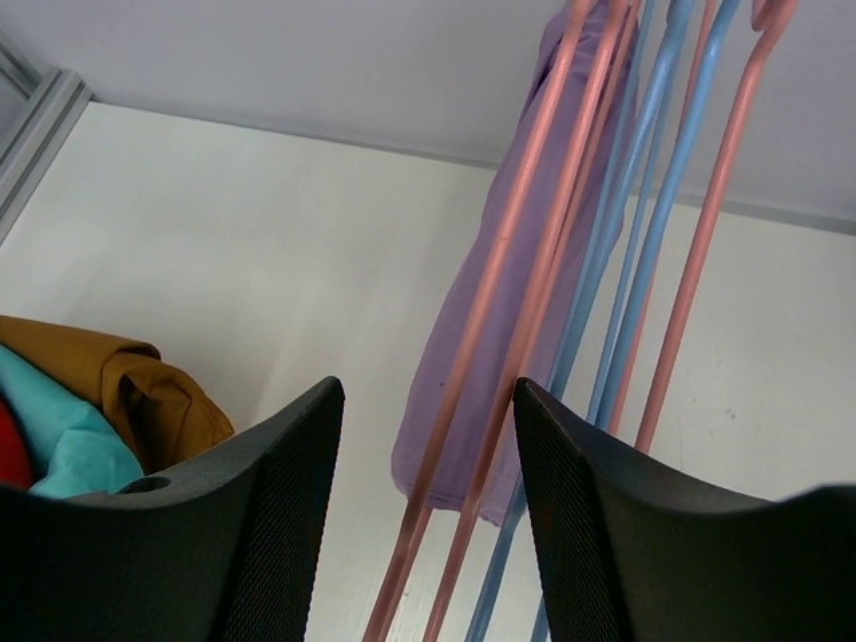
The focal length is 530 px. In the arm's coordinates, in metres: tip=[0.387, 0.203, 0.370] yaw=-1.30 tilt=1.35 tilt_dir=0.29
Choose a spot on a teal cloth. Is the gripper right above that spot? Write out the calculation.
Teal cloth: at (78, 455)
Where the gripper would land: (470, 518)
Error right in the image ≈ -0.193 m
Error up in the image ≈ 0.008 m
Image right, in the arm's axes = (cos(yaw), sin(yaw)) = (cos(-1.30), sin(-1.30)) = (0.267, -0.964)
Image up, in the arm's axes = (-sin(yaw), cos(yaw)) = (0.964, 0.267)
Move = error right × image right + error up × image up = -0.193 × (0.267, -0.964) + 0.008 × (0.964, 0.267) = (-0.044, 0.188) m
New position = tip + move = (0.387, 0.203) + (-0.044, 0.188) = (0.343, 0.391) m
Distance to move = √((-0.044)² + 0.188²) = 0.193 m
Lined up (within 0.02 m)? 0.193 ≥ 0.02, so no
